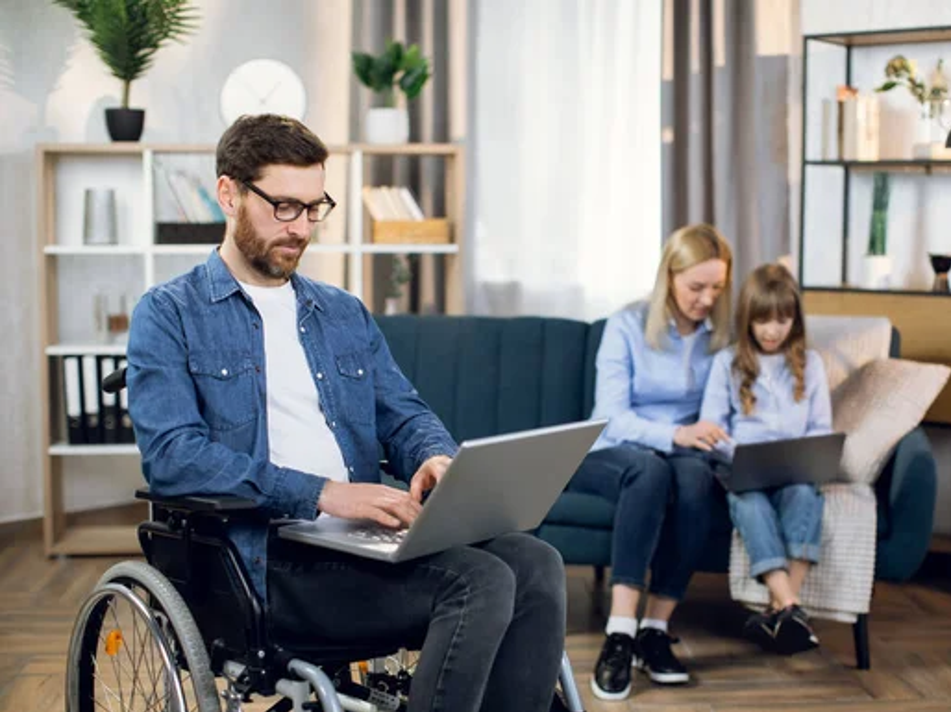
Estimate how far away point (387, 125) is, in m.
4.70
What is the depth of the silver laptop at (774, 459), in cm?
337.1
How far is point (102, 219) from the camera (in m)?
4.56
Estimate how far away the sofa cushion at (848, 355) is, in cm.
390.0
